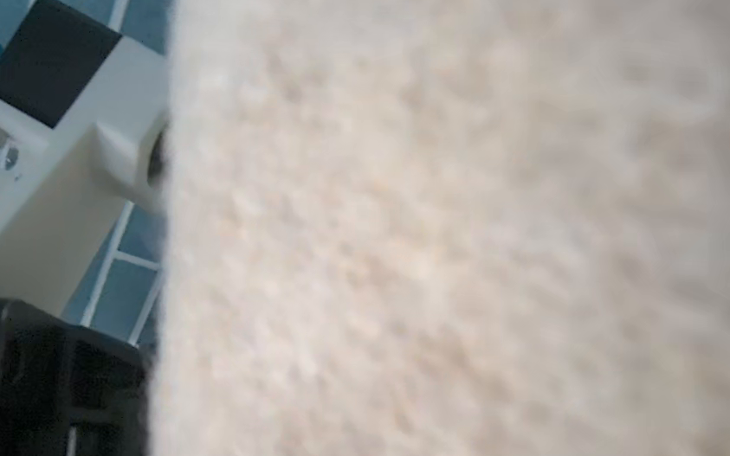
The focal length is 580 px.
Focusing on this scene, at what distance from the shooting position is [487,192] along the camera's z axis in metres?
0.05

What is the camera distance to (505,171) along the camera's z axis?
0.173 feet

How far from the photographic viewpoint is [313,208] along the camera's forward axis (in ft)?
0.20

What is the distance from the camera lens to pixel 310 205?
6.0cm

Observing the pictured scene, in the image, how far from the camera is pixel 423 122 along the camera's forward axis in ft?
0.18

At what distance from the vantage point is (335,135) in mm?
59

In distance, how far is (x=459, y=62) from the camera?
0.06m

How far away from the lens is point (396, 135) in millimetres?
57
